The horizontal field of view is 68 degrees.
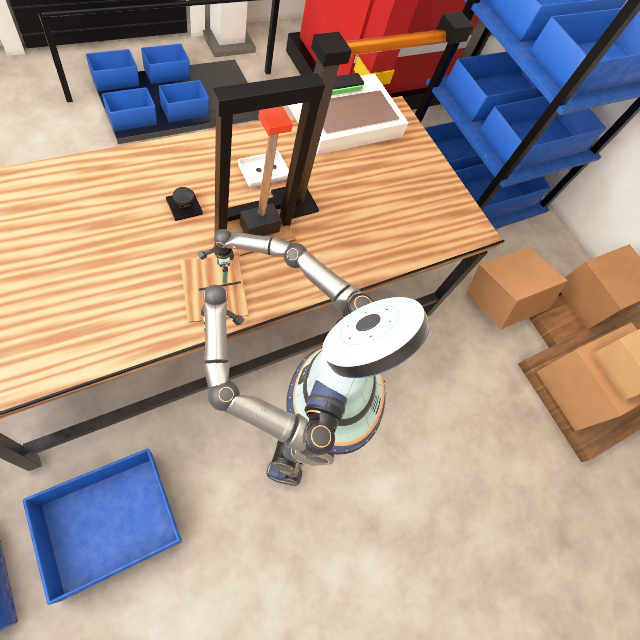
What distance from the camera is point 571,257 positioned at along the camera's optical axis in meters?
3.70

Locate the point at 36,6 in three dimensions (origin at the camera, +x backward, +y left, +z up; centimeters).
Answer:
(-326.7, 194.9, 215.6)

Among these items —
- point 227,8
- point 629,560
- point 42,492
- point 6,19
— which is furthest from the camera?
point 227,8

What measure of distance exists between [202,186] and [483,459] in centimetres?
219.2

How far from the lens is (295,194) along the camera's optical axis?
2.06 metres

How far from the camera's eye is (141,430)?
250.6 cm

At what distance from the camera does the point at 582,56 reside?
2.38 meters

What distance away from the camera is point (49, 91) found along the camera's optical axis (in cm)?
337.0

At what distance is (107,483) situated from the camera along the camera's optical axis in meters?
2.36

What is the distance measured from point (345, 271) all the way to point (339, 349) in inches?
42.19

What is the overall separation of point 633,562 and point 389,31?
346.1 cm

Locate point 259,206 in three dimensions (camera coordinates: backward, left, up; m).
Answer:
(-2.056, 0.262, 0.491)

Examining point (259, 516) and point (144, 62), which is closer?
point (259, 516)

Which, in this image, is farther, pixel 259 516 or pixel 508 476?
pixel 508 476

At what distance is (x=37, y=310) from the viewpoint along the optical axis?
184.3cm

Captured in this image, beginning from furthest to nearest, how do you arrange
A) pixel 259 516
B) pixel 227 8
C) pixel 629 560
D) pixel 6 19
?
pixel 227 8, pixel 6 19, pixel 629 560, pixel 259 516

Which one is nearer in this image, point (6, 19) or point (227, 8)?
point (6, 19)

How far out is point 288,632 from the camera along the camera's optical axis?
2246mm

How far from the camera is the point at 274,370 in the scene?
2.80m

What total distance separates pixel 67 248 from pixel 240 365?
97.5 centimetres

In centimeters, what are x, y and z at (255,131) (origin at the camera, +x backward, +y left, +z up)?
(-248.6, 33.8, 98.6)

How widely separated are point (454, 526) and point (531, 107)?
8.781 ft

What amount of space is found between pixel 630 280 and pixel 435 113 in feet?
6.89
